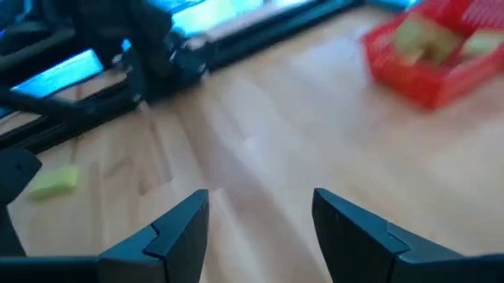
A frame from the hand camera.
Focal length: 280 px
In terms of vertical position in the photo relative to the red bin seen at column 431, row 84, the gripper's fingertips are further down.
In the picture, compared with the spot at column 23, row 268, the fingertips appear higher.
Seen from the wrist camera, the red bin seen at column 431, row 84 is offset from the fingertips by 7 in right.
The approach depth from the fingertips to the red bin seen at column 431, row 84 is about 7 in.
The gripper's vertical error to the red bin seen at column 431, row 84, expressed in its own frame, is 1 in up.
